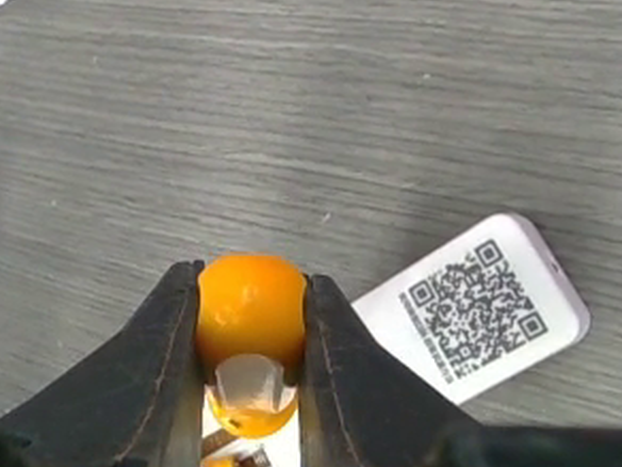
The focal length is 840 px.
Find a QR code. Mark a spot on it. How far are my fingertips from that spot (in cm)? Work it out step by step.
Where the fingertips would meet: pixel (251, 287), depth ≈ 14.9 cm
QR code: pixel (473, 314), depth ≈ 20.1 cm
Forward = object depth − fingertip depth = 20.1 − 14.9 = 5.2 cm
Right of the fingertips ≈ 5.3 cm
Down from the fingertips ≈ 1.3 cm
Distance = √(forward² + right² + down²) = √(5.2² + 5.3² + 1.3²) = 7.5 cm
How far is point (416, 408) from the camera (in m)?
0.085
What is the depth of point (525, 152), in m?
0.217
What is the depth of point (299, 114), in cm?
25.0
